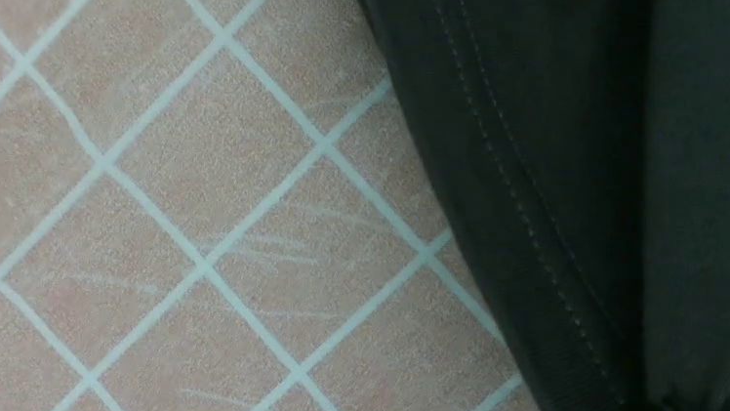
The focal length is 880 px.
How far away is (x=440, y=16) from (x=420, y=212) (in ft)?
0.163

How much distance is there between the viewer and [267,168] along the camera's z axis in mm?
238

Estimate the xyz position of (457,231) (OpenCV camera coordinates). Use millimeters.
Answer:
(23, 7, 219)

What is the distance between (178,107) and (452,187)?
0.262 feet

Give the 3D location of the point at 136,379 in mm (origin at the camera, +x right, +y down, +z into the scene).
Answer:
(-65, 49, 247)

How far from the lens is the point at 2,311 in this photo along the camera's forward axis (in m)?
0.256

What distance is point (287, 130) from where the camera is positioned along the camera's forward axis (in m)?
0.237

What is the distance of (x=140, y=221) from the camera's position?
246mm

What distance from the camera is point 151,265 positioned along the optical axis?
0.806 feet

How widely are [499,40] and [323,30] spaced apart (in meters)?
0.046

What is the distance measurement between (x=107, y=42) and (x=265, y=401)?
10.9cm

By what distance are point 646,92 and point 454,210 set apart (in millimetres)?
53

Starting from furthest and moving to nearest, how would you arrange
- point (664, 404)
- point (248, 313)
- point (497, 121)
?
1. point (248, 313)
2. point (497, 121)
3. point (664, 404)

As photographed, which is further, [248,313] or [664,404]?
[248,313]

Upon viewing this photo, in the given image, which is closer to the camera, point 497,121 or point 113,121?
point 497,121

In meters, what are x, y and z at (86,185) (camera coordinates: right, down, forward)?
(-0.079, -0.005, 0.249)

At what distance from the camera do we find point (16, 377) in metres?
0.255

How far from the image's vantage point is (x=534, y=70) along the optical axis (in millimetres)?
218

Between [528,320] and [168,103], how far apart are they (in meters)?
0.114

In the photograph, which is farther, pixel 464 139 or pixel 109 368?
pixel 109 368

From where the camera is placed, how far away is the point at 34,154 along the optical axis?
25.3 cm

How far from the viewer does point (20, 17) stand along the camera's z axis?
25.4 centimetres

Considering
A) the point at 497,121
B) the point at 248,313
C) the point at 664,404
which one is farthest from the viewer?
the point at 248,313
